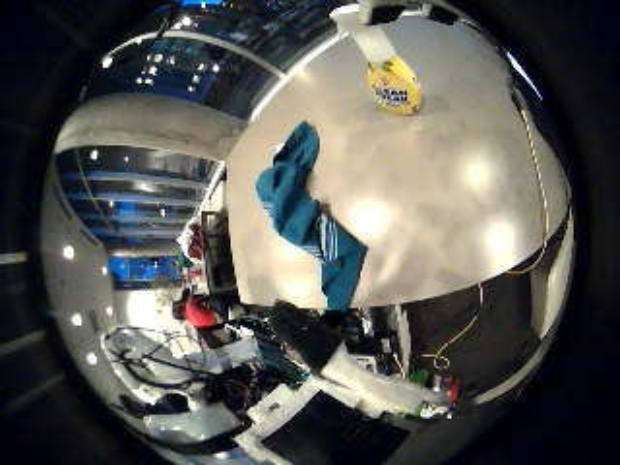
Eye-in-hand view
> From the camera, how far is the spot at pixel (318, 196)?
377 millimetres
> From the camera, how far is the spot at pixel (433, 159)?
204 millimetres
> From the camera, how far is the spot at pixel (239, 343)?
453 millimetres
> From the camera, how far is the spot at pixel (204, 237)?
1405 millimetres
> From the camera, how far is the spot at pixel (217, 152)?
1405 millimetres
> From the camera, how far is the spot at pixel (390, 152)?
258 millimetres
